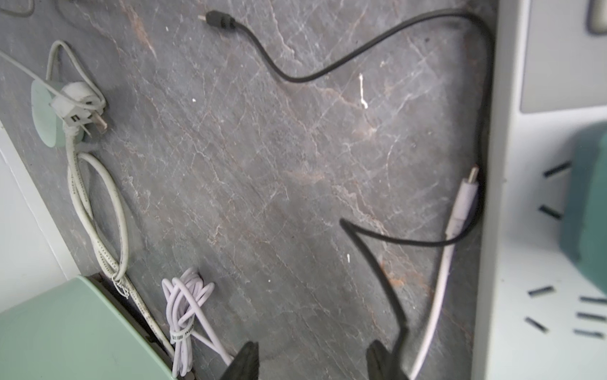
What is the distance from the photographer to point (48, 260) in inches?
14.60

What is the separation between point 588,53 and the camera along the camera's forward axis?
2.55 inches

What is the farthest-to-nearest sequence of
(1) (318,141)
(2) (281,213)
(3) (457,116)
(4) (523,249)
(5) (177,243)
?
(5) (177,243), (2) (281,213), (1) (318,141), (3) (457,116), (4) (523,249)

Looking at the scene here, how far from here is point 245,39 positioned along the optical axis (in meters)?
0.147

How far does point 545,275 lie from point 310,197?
0.370 ft

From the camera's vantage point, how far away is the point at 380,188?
0.435 ft

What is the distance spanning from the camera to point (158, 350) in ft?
0.907

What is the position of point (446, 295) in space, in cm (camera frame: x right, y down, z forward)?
(8.1, 5.6, 13.1)

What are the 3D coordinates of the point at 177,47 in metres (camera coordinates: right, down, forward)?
(-0.085, -0.090, 0.172)

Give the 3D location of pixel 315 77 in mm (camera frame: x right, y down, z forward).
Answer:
(7, -57, 133)

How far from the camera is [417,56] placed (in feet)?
0.357

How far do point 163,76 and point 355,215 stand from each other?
0.550 ft

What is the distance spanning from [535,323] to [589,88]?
0.078 meters

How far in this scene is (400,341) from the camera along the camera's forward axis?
5.98 inches

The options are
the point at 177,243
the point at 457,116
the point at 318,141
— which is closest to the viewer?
the point at 457,116

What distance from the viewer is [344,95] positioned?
129 millimetres

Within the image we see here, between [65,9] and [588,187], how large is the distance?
34.5cm

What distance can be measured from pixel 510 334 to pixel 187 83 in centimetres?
22.3

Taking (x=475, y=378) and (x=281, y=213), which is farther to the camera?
(x=281, y=213)

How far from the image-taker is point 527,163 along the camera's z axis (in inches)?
3.01

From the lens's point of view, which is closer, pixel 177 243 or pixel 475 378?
pixel 475 378

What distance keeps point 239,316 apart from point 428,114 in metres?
0.216

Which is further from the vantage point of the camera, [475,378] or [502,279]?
[475,378]
